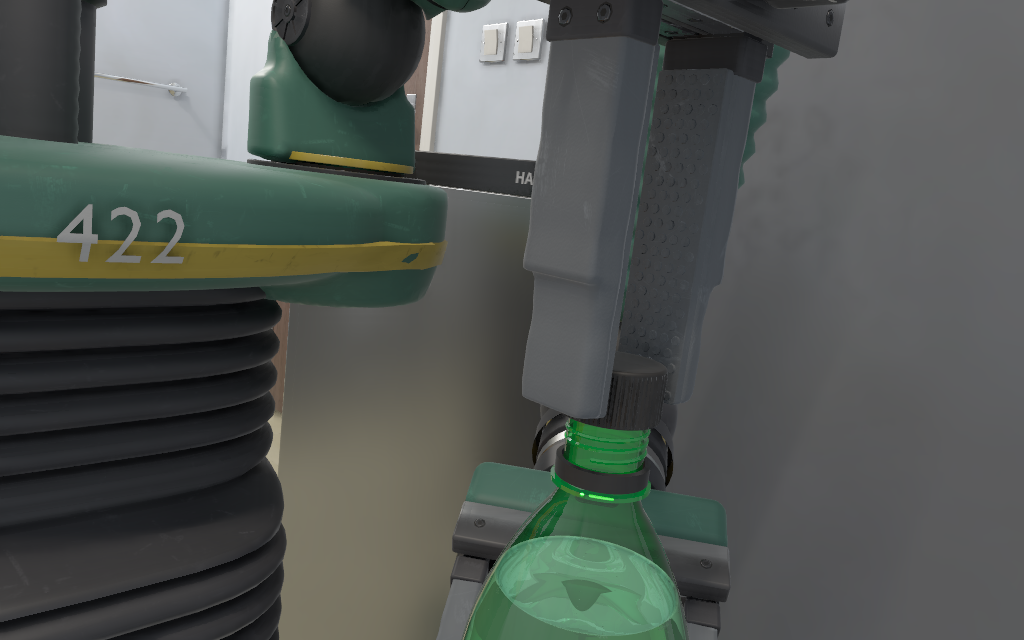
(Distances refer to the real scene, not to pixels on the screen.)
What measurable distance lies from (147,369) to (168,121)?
2718 mm

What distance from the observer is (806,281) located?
1.877 feet

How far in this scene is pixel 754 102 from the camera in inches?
14.96

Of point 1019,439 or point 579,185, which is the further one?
point 1019,439

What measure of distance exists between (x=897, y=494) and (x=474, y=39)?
1.61 m

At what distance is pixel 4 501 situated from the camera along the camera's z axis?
1.430 ft

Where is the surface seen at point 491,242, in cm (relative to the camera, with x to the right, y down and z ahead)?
(-2.1, -8.0, 80.2)

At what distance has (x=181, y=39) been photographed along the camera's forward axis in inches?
111.80

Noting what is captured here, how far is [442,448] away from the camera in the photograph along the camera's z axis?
0.87 m

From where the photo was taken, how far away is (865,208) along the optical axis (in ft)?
1.77

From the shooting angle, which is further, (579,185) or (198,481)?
(198,481)

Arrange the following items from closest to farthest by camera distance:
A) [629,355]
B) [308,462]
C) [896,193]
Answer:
[629,355] → [896,193] → [308,462]

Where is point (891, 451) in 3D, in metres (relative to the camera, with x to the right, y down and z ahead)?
(0.258, 0.090, 0.531)

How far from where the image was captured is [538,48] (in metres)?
1.71

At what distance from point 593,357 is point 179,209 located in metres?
0.26

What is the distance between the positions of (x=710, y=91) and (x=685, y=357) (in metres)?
0.08

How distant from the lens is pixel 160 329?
475 mm

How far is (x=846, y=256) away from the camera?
1.804ft

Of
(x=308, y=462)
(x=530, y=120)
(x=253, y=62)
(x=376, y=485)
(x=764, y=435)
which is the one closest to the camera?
(x=764, y=435)

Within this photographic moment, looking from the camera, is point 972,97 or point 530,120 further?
point 530,120

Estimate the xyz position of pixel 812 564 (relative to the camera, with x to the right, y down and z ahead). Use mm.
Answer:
(222, 180, 574)

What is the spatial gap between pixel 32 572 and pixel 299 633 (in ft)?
2.43

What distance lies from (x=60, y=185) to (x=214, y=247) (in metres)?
0.07
